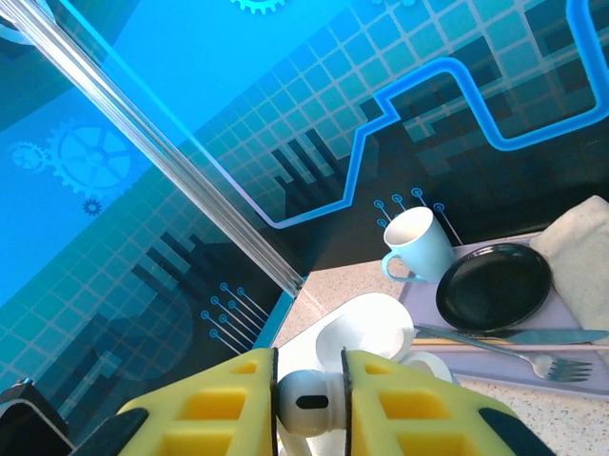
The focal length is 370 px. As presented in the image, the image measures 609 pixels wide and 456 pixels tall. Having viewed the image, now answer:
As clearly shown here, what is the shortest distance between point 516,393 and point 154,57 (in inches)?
28.11

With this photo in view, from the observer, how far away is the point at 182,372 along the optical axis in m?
0.71

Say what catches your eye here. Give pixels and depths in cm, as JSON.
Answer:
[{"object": "fork", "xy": [504, 347], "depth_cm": 43.7}, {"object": "white earbud", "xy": [306, 403], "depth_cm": 7.7}]

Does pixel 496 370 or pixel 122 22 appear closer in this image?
pixel 496 370

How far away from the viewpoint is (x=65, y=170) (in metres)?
0.65

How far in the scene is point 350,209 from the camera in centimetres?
68.2

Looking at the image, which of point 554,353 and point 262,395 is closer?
point 262,395

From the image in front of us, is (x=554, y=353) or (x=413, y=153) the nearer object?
(x=554, y=353)

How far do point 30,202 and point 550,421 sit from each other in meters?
0.77

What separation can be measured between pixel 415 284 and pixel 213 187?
463mm

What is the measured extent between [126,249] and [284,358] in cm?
66.6

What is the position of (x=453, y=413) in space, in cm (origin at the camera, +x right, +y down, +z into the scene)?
(2.4, 3.0, 6.1)

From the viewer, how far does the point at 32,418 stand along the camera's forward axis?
0.11 meters

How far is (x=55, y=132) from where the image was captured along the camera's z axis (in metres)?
0.65

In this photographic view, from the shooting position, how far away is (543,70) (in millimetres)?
405

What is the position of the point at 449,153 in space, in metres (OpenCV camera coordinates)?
(0.202, -0.110, 0.522)

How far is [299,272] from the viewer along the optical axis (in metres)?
0.91

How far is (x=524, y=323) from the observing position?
447mm
